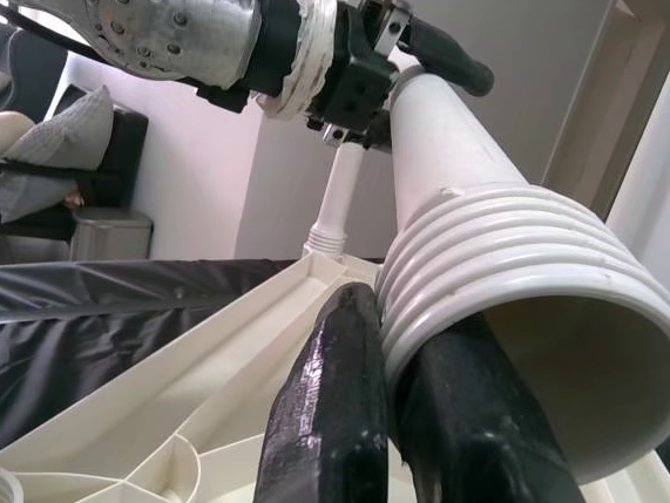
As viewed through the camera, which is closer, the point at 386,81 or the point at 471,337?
the point at 471,337

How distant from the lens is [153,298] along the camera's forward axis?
463 millimetres

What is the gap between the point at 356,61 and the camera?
23.4cm

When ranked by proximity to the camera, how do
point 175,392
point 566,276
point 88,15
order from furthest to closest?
point 175,392
point 88,15
point 566,276

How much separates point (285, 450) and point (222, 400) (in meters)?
0.249

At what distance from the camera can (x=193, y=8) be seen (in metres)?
0.211

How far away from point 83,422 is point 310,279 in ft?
1.107

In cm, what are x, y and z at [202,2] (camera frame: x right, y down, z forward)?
(-5.9, -11.1, 21.2)

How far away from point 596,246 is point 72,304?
44.4 centimetres

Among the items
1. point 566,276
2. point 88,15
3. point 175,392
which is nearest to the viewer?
point 566,276

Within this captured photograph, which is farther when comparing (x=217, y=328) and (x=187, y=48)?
(x=217, y=328)

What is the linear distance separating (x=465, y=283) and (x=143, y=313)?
41.6 cm

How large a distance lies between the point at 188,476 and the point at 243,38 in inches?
8.20

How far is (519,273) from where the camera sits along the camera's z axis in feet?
0.204

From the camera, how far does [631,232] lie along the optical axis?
1.690 feet

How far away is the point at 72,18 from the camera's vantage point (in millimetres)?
208

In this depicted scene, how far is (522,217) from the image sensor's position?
71 mm

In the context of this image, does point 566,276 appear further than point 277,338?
No

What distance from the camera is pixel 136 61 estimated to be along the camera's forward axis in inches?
8.77

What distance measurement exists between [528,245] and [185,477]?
0.214 meters

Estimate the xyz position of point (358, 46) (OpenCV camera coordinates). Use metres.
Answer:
(0.012, -0.103, 0.238)

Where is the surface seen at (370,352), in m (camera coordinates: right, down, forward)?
(0.005, 0.014, 0.064)

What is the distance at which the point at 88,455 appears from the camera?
22.4cm
